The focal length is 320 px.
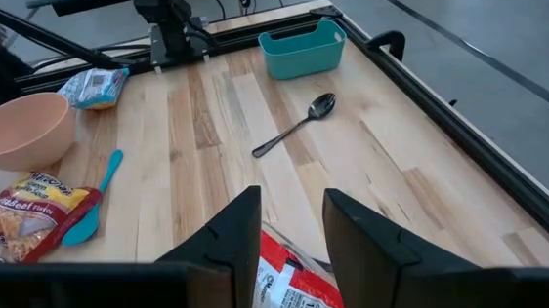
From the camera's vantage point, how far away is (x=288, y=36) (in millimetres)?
690

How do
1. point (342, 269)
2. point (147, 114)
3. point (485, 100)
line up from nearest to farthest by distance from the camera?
point (342, 269)
point (147, 114)
point (485, 100)

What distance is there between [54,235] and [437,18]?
2.944 meters

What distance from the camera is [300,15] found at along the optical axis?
756 millimetres

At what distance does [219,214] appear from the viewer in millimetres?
81

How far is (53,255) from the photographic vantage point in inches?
15.17

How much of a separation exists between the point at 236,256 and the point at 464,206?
0.396 meters

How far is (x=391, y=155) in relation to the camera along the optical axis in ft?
1.471

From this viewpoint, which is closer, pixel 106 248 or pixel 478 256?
pixel 478 256

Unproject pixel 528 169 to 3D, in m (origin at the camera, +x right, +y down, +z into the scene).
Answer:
(1.140, 0.067, 1.451)

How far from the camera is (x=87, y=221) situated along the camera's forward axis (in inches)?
16.02

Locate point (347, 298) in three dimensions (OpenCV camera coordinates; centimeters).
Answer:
(1.9, 3.8, 8.4)

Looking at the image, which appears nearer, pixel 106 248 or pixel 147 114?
pixel 106 248

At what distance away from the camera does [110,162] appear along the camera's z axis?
1.609 feet

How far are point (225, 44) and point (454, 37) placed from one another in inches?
87.92

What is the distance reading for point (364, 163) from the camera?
443 millimetres

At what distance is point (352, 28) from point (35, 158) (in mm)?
637
